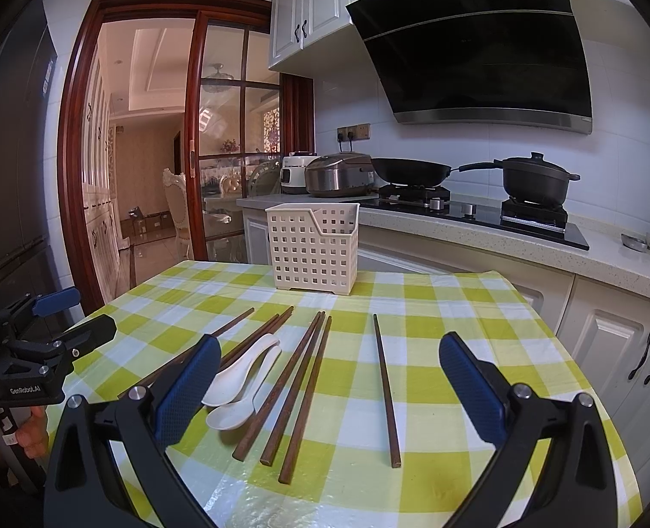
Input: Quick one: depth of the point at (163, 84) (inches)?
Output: 122.0 in.
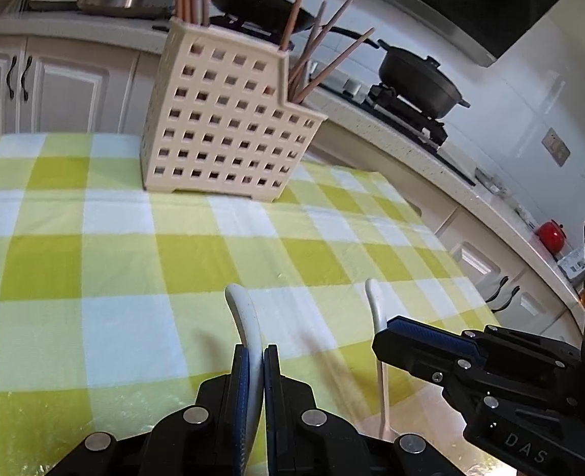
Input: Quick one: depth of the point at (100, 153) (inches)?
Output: 10.4 in.
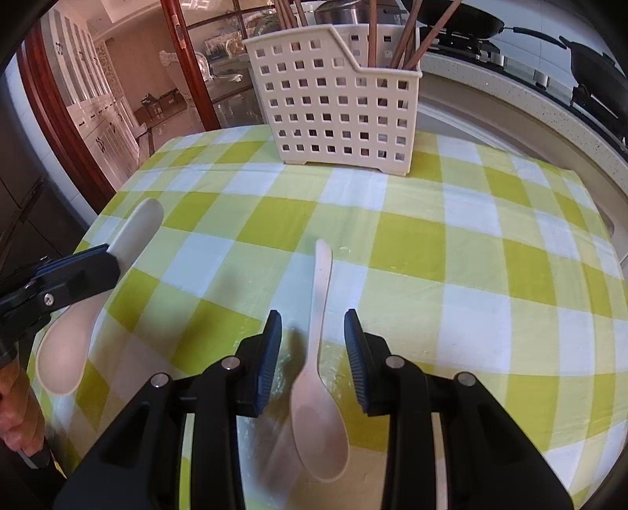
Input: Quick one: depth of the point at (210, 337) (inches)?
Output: 6.0 in.
